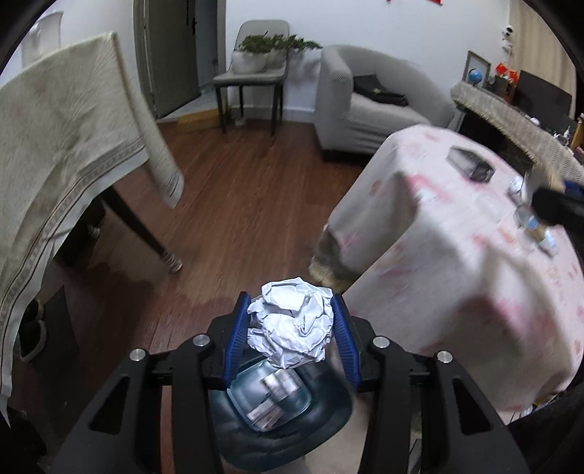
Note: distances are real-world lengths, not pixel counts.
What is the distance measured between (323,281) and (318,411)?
340 millimetres

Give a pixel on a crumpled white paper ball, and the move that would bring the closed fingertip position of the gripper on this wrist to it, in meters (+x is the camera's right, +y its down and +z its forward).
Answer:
(292, 324), offset (0.001, 0.004, -0.030)

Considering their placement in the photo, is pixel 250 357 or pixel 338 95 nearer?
pixel 250 357

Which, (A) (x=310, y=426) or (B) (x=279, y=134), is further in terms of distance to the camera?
(B) (x=279, y=134)

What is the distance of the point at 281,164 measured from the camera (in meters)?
1.115

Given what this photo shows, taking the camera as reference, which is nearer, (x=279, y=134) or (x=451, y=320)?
(x=451, y=320)

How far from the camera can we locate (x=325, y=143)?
1.060 metres

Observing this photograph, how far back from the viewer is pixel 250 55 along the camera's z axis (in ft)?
2.945

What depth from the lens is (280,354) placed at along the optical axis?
9.6cm

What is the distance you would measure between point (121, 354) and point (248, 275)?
0.511 m

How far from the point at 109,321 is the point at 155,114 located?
1963 mm

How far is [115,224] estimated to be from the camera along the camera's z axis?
810 mm

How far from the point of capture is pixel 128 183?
1007mm

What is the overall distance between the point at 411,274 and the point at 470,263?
0.059 meters

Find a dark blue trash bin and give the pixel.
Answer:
(328,401)

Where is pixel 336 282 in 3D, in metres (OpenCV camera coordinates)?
(0.091, 0.080, 0.428)

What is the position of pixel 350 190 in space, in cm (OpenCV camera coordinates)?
(9.9, -8.4, 35.3)

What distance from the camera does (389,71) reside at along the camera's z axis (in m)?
1.024

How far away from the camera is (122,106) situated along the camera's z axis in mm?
247
